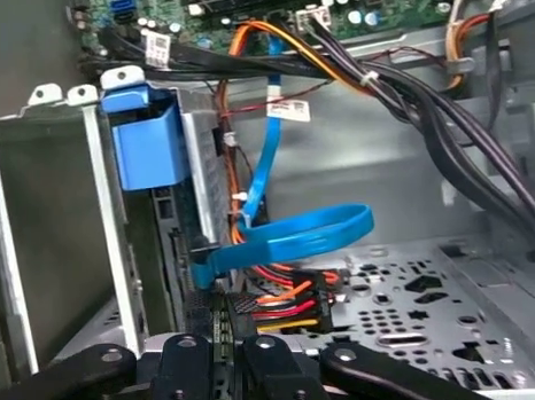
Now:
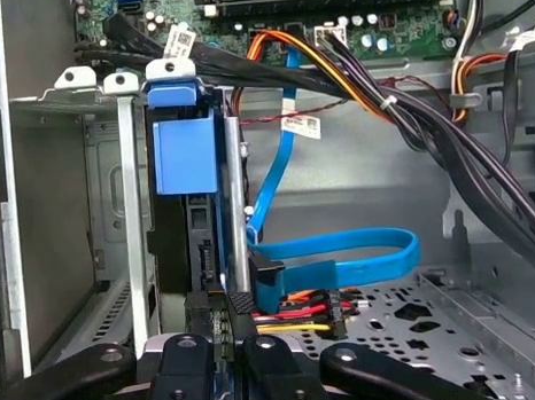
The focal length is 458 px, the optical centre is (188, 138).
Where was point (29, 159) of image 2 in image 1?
[35, 168]
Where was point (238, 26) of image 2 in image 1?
[225, 21]
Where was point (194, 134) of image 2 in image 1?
[149, 133]
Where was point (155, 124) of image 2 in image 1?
[115, 128]
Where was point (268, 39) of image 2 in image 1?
[251, 30]
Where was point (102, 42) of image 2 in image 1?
[103, 52]
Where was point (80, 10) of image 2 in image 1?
[80, 25]
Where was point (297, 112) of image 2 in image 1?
[283, 98]
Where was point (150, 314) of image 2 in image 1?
[135, 297]
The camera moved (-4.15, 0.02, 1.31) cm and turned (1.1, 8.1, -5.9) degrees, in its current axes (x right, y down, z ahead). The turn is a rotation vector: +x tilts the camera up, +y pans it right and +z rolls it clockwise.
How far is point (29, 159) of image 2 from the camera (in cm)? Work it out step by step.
In image 1: (35, 168)
Lens distortion: small
With the camera's turn undone = (35, 168) rotated by (-1.1, -8.1, 5.9) degrees = (-44, 159)
Disparity in x = -44 - 29 = -73 px
Pixels from centre = -44 - 188 = -232 px
Depth = (focal length * move right - pixels from centre * move ahead) / disparity = (458 * (-4.15) - (-232) * 1.31) / (-73) = (-1900.7 - (-303.92)) / (-73) = -1596.78 / (-73) = 21.9 cm
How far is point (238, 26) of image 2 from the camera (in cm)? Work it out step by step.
In image 1: (225, 21)
Lens distortion: small
With the camera's turn undone = (225, 21) rotated by (-1.1, -8.1, 5.9) degrees = (172, 32)
Disparity in x = 172 - 238 = -66 px
Pixels from centre = 172 - 188 = -16 px
Depth = (focal length * move right - pixels from centre * move ahead) / disparity = (458 * (-4.15) - (-16) * 1.31) / (-66) = (-1900.7 - (-20.96)) / (-66) = -1879.74 / (-66) = 28.5 cm
